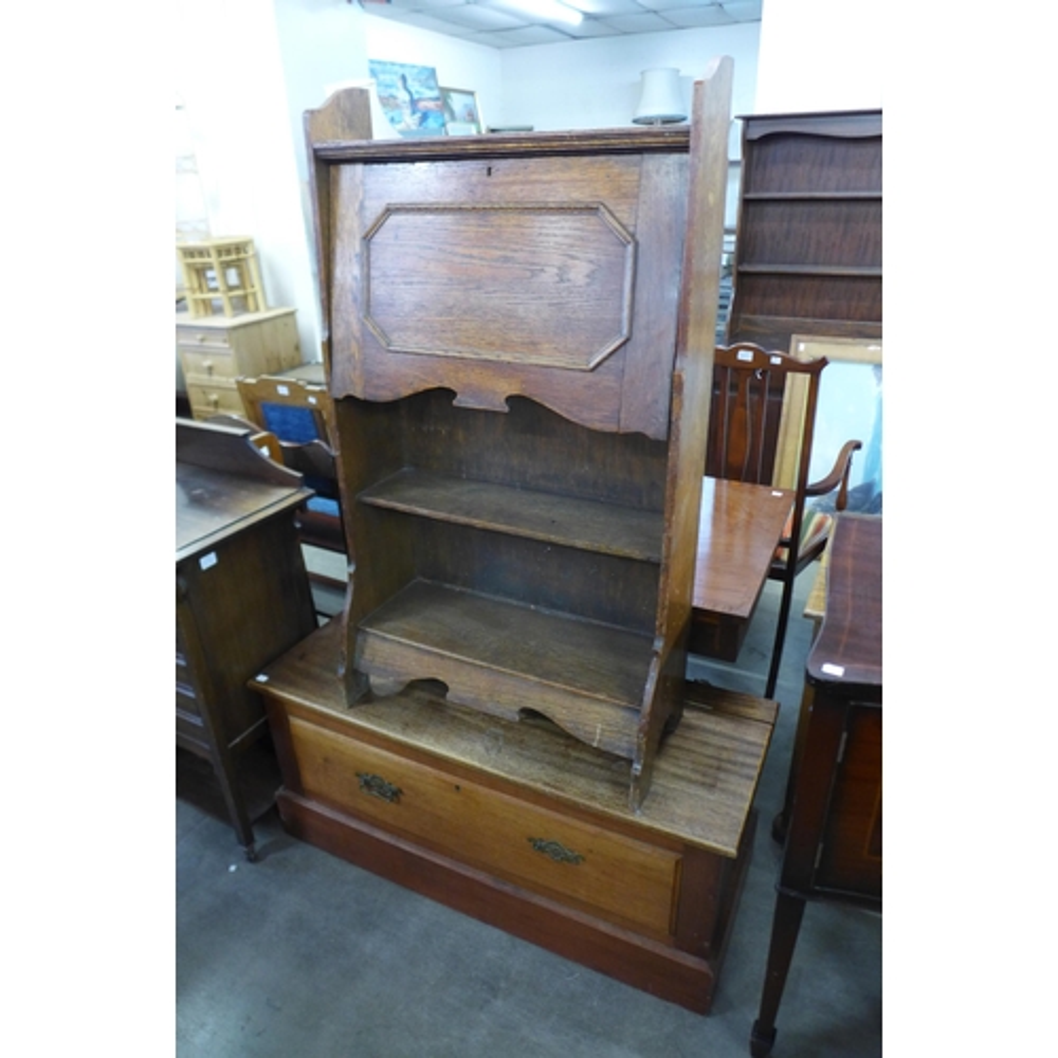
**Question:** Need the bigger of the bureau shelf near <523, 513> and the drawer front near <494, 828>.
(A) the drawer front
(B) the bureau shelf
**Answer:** A

